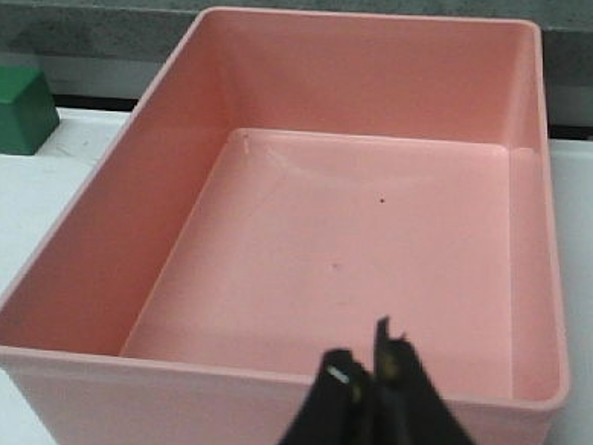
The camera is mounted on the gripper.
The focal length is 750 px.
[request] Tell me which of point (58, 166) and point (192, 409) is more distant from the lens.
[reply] point (58, 166)
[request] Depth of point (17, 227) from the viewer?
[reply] about 0.537 meters
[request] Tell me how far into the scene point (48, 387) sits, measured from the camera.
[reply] about 0.332 meters
